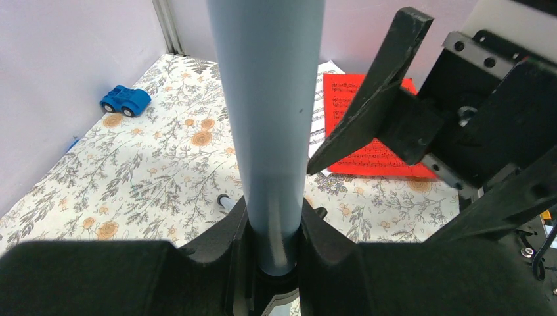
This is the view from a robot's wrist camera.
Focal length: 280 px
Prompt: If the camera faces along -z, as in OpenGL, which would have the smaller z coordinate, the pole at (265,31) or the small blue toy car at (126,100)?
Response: the small blue toy car

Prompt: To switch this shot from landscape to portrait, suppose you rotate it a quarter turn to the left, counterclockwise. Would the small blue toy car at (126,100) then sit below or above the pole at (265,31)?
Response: below

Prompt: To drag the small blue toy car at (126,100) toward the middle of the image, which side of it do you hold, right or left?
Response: right

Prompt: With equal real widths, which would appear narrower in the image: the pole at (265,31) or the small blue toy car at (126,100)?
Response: the small blue toy car

